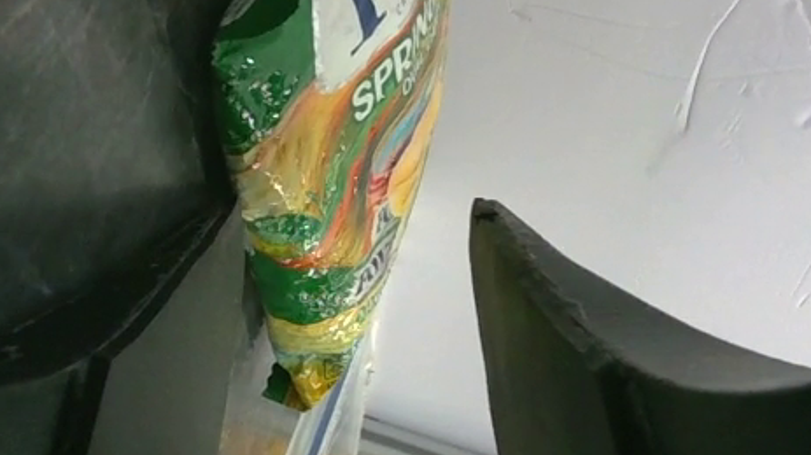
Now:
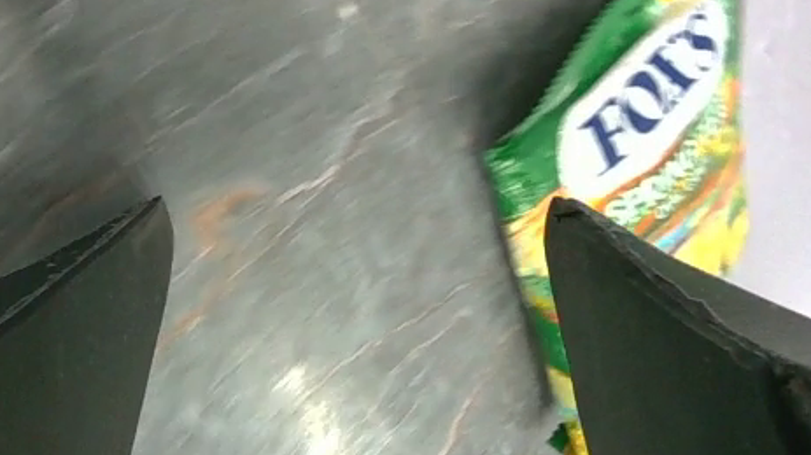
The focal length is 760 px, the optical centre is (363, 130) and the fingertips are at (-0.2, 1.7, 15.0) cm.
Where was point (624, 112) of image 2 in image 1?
out of view
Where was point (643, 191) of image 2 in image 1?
[392, 62]
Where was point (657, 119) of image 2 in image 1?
out of view
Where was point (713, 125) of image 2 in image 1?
out of view
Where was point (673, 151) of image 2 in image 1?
[422, 0]
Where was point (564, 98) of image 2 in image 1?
out of view
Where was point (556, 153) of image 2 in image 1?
[310, 25]
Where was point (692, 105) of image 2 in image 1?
out of view
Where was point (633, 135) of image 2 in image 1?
out of view
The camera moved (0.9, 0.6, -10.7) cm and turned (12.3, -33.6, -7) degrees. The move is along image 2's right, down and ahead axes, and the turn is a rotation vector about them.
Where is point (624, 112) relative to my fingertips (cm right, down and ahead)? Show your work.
Match in image 1: out of view, so can't triangulate
Depth by eye ≈ 23.4 cm
Right of the camera = (x - centre x) × depth / focal length = (624 - 363) × 23.4 / 760 = 8.0 cm
Down from the camera = (y - centre y) × depth / focal length = (112 - 130) × 23.4 / 760 = -0.6 cm
Offset = (right, down, depth) - fingertips = (8.0, -0.6, 23.4) - (-0.2, 1.7, 15.0) = (8.2, -2.3, 8.4) cm
Between the fingers? no
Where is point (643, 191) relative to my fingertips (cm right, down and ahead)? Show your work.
Match in image 1: (392, 62)
Lens distortion: small
Without the rotation = (392, 62) rotated by (-12.3, 33.6, 7) degrees = (913, 272)
Disparity in x = 913 - 643 = 270 px
Pixels from centre = 913 - 363 = 550 px
Depth = (focal length × move right - pixels from centre × move ahead) / disparity = (760 × 0.9 - 550 × (-10.7)) / 270 = (684 - (-5885)) / 270 = 6569 / 270 = 24.3 cm
Right of the camera = (x - centre x) × depth / focal length = (643 - 363) × 24.3 / 760 = 9.0 cm
Down from the camera = (y - centre y) × depth / focal length = (191 - 130) × 24.3 / 760 = 2.0 cm
Offset = (right, down, depth) - fingertips = (9.0, 2.0, 24.3) - (-0.2, 1.7, 15.0) = (9.2, 0.3, 9.3) cm
Between the fingers? no
